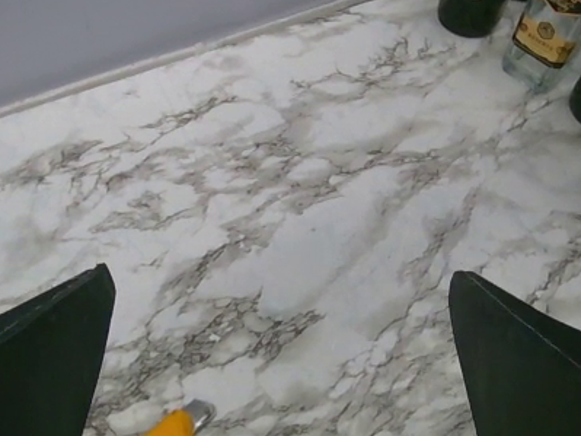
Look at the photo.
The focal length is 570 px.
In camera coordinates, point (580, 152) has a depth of 0.572 metres.
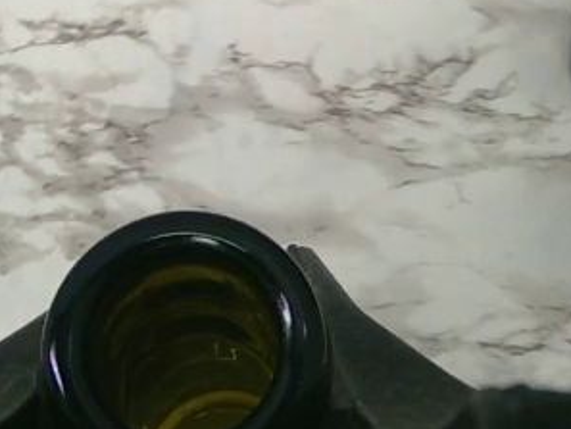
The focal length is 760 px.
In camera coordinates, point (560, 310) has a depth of 0.379 metres.
